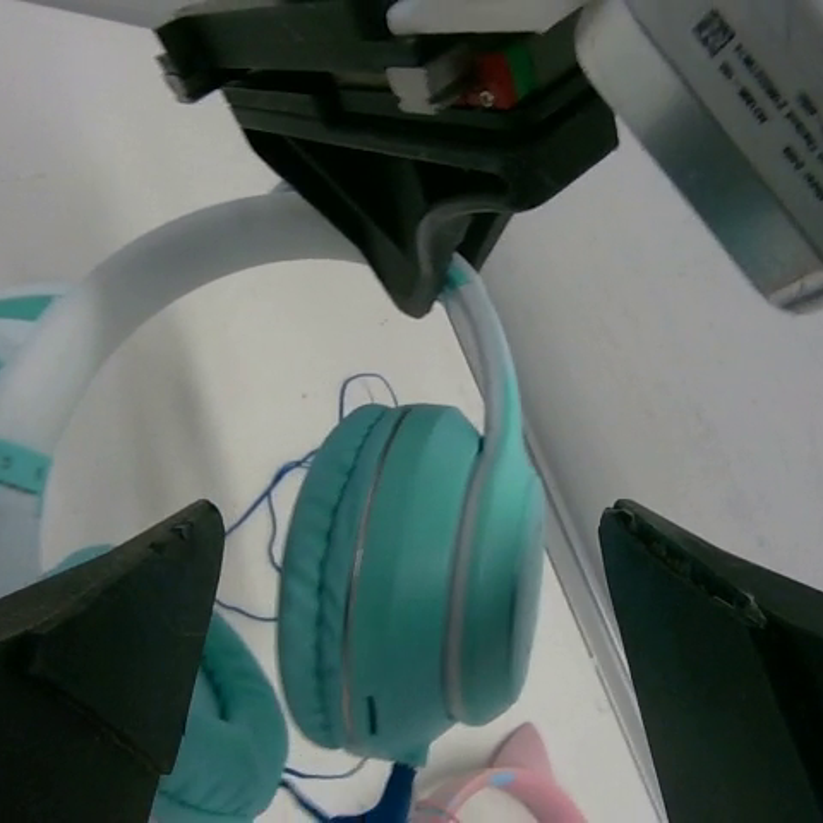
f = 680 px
how far forward along the tool axis is the pale mint cat-ear headband at pixel (120, 326) relative to the finger tips
=> 8.8 centimetres.
left or right of the gripper, the pale mint cat-ear headband at pixel (120, 326)?
=> Left.
Please report the distance between the fingertips and the hanging teal ear cup at pixel (412, 583).
=> 1.7 centimetres.
